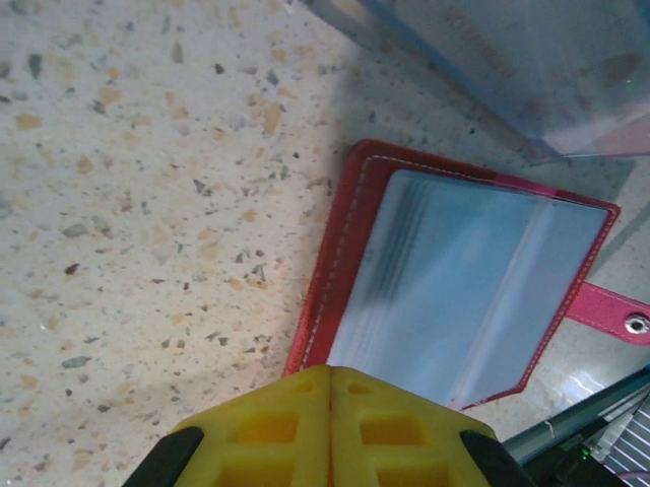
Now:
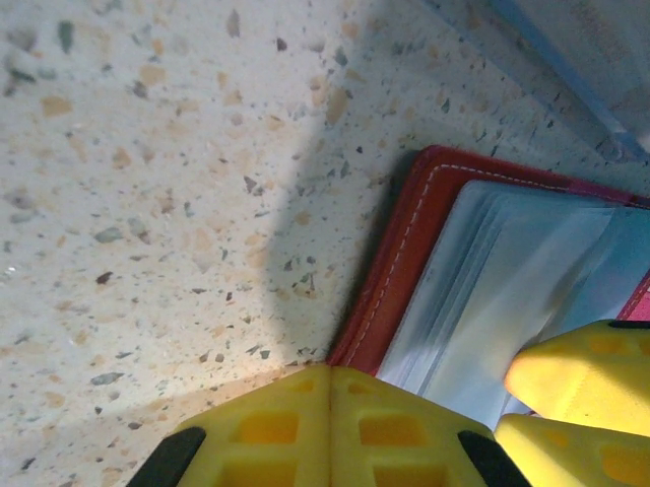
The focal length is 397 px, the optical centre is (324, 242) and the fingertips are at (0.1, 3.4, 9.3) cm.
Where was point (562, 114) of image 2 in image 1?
[481, 122]
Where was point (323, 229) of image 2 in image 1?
[269, 225]
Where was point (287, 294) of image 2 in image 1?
[240, 284]
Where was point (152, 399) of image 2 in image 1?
[119, 382]
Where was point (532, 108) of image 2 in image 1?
[453, 117]
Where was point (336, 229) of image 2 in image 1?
[281, 225]
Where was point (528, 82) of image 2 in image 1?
[445, 96]
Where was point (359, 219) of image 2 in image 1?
[301, 216]
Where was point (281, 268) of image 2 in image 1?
[233, 260]
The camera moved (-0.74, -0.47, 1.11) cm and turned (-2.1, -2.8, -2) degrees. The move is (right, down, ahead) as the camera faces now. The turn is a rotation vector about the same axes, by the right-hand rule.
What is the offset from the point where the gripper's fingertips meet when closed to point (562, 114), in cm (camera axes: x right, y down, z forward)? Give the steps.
Match in image 1: (481, 122)
Lens distortion: small
With the camera's turn undone = (481, 122) rotated by (2.1, 2.8, 2) degrees = (510, 109)
Shift in x = 510 - 562 = -52 px
Pixels from centre = 510 - 324 = 186 px
Depth = (focal length × move right - pixels from centre × move ahead) / shift = (397 × (-0.74) - 186 × 1.11) / (-52) = (-293.78 - 206.46) / (-52) = -500.24 / (-52) = 9.6 cm
Right of the camera = (x - centre x) × depth / focal length = (562 - 324) × 9.6 / 397 = 5.8 cm
Down from the camera = (y - centre y) × depth / focal length = (114 - 242) × 9.6 / 397 = -3.1 cm
Offset = (right, down, depth) - fingertips = (5.8, -3.1, 9.6) - (0.1, 3.4, 9.3) = (5.7, -6.5, 0.3) cm
If I closed now, would that point be between the fingertips? no
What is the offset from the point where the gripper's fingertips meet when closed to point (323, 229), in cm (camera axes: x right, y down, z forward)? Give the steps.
Match in image 1: (269, 225)
Lens distortion: small
With the camera's turn undone = (269, 225) rotated by (2.1, 2.8, 2) degrees = (289, 209)
Shift in x = 289 - 323 = -34 px
Pixels from centre = 289 - 324 = -35 px
Depth = (focal length × move right - pixels from centre × move ahead) / shift = (397 × (-0.74) - (-35) × 1.11) / (-34) = (-293.78 - (-38.85)) / (-34) = -254.93 / (-34) = 7.5 cm
Right of the camera = (x - centre x) × depth / focal length = (323 - 324) × 7.5 / 397 = 0.0 cm
Down from the camera = (y - centre y) × depth / focal length = (229 - 242) × 7.5 / 397 = -0.2 cm
Offset = (right, down, depth) - fingertips = (0.0, -0.2, 7.5) - (0.1, 3.4, 9.3) = (-0.1, -3.6, -1.8) cm
If I closed now, would that point be between the fingertips? no
